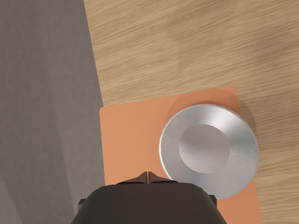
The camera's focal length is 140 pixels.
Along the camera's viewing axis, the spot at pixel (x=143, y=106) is 0.279m out.
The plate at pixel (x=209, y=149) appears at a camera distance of 0.242m.
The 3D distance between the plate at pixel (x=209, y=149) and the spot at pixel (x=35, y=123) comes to 1.440m.
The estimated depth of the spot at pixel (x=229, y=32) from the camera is 0.256m.
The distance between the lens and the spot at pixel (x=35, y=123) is 1.187m.
